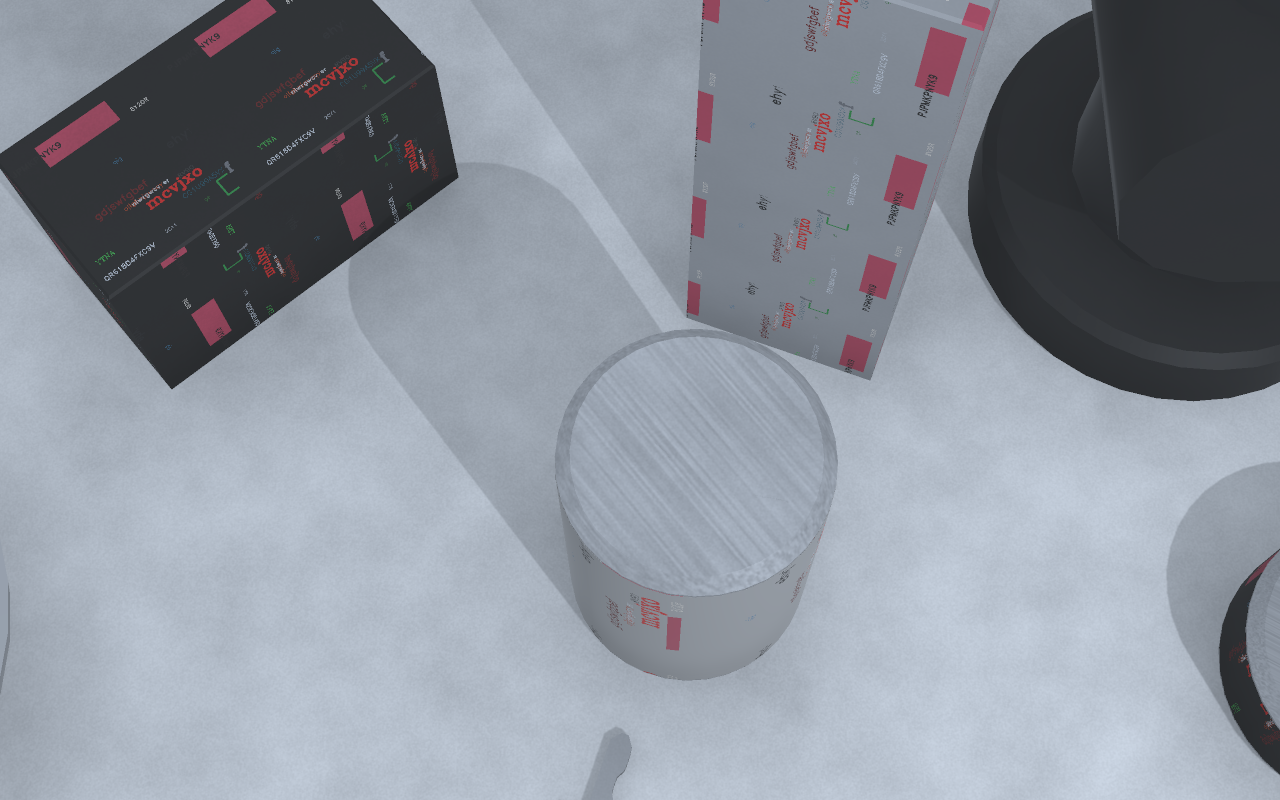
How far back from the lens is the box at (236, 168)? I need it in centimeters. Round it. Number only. 52
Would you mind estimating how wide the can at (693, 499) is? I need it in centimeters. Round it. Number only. 7
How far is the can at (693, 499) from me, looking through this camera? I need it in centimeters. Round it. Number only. 44
